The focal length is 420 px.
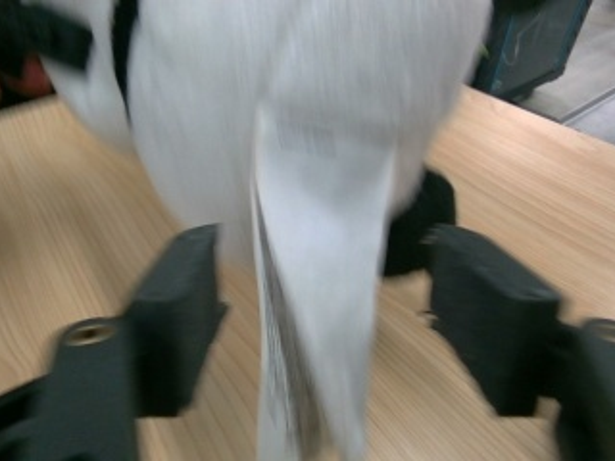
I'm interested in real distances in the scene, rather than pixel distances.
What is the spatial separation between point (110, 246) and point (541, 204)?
0.310 m

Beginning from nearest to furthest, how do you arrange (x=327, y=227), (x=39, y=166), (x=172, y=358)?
(x=172, y=358) < (x=327, y=227) < (x=39, y=166)

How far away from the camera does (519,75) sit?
5.203 feet

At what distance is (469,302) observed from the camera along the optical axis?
0.083 meters

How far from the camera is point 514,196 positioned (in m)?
0.317

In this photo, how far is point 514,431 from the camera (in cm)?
19.7

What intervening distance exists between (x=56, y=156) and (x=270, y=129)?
0.320m

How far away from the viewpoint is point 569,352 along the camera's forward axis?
0.068m

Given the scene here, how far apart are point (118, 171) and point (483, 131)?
0.324 metres

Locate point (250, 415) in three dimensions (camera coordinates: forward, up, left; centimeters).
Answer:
(20.2, -9.0, 2.8)

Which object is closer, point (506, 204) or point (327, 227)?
point (327, 227)

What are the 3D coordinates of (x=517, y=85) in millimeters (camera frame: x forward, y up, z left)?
(1611, 552, -798)

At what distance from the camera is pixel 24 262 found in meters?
0.276

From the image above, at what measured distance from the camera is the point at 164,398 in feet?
0.236

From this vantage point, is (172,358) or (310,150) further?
(310,150)

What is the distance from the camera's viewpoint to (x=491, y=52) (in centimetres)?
139.4

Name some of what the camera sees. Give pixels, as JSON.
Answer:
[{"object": "white sewn-in label", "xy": [318, 289]}]

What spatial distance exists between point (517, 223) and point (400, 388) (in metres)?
0.156
